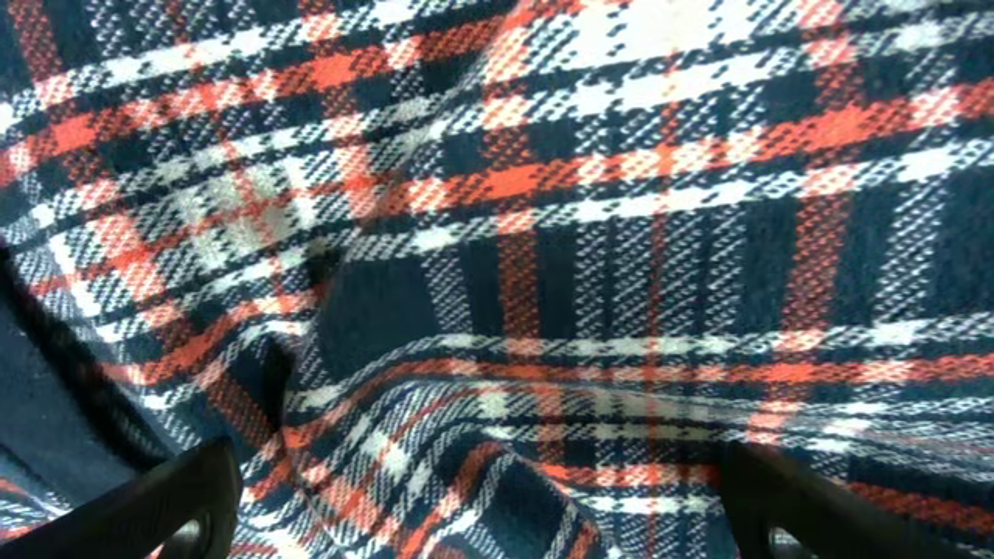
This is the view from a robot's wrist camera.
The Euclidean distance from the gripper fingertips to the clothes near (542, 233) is 5 cm.
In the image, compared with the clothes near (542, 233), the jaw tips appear lower.
